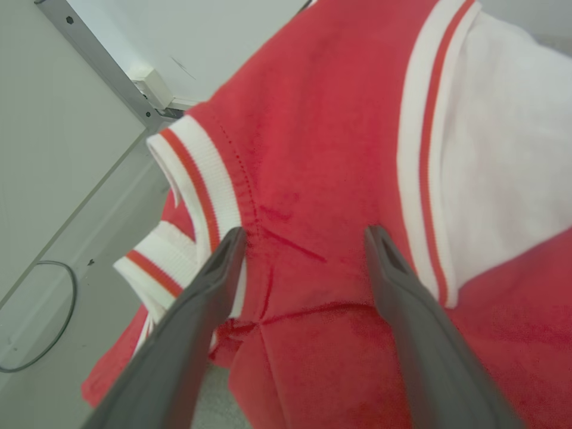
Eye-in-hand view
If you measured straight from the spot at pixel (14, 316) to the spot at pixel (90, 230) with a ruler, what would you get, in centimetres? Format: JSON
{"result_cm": 22}
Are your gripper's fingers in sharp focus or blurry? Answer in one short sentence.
The gripper's fingers look blurry.
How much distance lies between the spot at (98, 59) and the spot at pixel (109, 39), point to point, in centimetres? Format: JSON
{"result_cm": 4}
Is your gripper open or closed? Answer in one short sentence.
My gripper is open.
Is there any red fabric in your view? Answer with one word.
Yes
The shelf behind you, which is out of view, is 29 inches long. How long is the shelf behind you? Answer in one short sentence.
The shelf is 29 inches long.
